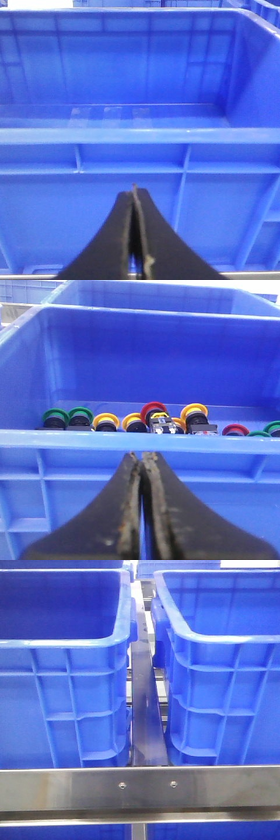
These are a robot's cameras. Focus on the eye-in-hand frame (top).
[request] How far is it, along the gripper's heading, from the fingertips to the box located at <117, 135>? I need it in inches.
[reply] 2.3 in along the approach axis.
